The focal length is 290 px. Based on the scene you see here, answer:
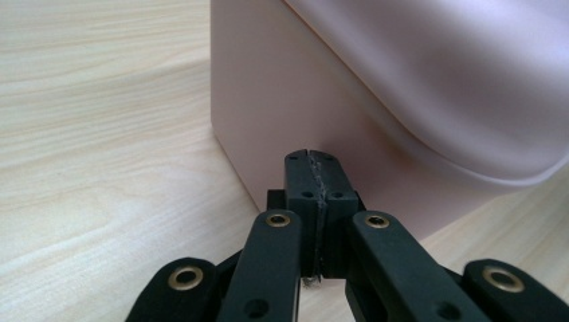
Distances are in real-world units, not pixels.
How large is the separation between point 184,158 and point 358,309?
158mm

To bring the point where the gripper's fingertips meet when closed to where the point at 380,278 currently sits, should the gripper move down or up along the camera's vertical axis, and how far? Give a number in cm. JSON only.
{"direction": "down", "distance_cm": 1.7}

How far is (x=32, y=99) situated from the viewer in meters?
0.202

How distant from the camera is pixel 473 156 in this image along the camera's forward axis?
0.068 meters

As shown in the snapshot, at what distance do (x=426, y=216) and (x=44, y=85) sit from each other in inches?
10.26

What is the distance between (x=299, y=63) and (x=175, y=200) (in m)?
0.126

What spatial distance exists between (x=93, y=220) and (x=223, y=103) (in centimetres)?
10.0

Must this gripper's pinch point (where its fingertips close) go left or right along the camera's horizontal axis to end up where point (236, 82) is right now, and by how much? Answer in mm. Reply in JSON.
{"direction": "left", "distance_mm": 35}

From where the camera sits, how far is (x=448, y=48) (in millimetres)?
64

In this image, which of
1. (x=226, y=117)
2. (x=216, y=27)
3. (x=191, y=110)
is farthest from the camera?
(x=191, y=110)

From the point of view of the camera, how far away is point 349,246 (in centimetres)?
7.9

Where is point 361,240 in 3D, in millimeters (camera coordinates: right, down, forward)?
(19, 19, 68)

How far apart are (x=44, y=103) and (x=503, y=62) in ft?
0.842

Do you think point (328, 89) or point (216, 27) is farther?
point (216, 27)

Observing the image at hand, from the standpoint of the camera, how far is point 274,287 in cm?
5.4

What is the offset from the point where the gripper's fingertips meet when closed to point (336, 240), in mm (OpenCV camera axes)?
(4, 16, -31)

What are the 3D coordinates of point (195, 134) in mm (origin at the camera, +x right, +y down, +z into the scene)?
(-64, -19, 212)

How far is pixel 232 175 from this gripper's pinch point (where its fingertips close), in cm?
9.8

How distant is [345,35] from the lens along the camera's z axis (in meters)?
0.074

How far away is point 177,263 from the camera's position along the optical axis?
0.205ft

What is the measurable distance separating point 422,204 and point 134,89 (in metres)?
0.222

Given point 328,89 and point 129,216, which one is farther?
point 129,216

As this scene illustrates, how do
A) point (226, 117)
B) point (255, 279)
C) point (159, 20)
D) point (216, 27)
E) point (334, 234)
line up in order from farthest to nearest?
1. point (159, 20)
2. point (226, 117)
3. point (216, 27)
4. point (334, 234)
5. point (255, 279)

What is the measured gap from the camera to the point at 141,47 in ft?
0.844

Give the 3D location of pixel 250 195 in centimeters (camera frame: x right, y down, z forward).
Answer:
(-2.2, 2.3, 19.2)

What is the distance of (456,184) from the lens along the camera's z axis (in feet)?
0.240

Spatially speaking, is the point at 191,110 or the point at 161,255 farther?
the point at 191,110
